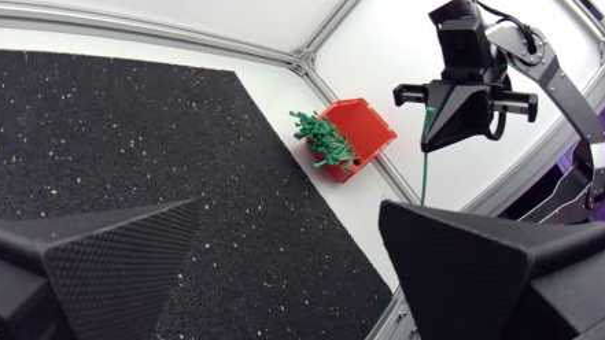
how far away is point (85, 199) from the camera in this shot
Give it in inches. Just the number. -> 11.0
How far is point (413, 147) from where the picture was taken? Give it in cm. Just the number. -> 86.9
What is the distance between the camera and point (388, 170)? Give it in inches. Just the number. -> 35.2
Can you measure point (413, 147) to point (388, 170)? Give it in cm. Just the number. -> 10.0
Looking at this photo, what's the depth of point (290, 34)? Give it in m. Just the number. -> 0.896
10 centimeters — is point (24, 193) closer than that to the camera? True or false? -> False
